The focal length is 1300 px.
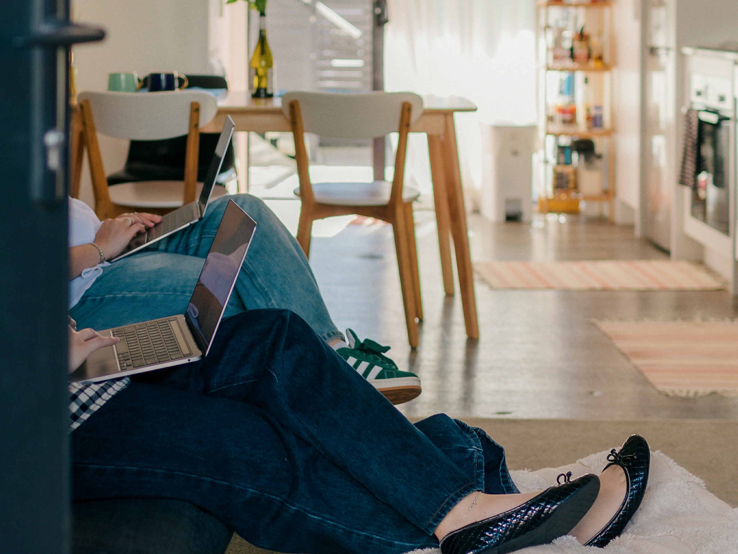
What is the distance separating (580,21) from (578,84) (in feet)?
1.18

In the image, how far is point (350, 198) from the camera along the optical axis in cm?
441

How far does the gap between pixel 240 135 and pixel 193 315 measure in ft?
14.0

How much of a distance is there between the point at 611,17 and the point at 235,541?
537 cm

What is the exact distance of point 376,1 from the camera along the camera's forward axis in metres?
8.15

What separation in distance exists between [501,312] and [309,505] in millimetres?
3087

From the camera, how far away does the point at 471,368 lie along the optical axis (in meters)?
3.90

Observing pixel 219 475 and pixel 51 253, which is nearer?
pixel 51 253

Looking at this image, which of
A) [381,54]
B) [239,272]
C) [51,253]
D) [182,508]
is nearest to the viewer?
[51,253]

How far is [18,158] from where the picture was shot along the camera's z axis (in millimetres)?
860

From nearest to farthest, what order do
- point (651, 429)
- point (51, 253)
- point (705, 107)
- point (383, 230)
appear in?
1. point (51, 253)
2. point (651, 429)
3. point (705, 107)
4. point (383, 230)

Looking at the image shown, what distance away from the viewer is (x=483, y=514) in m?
1.73

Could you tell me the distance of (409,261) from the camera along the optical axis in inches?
172

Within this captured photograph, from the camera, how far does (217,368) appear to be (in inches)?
74.2

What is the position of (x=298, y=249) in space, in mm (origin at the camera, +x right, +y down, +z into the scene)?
(-154, -59, 2837)

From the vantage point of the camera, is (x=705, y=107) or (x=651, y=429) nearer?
(x=651, y=429)

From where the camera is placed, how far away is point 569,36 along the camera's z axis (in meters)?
7.58

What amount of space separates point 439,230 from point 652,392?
3.95ft

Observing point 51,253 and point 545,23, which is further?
point 545,23

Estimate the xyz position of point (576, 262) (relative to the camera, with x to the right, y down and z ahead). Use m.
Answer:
(0.91, -0.06, 5.84)

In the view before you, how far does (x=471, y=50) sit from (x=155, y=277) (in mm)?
5631

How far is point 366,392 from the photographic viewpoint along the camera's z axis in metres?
1.82

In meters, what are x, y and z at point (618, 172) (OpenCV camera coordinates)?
(1.34, -0.56, 7.17)
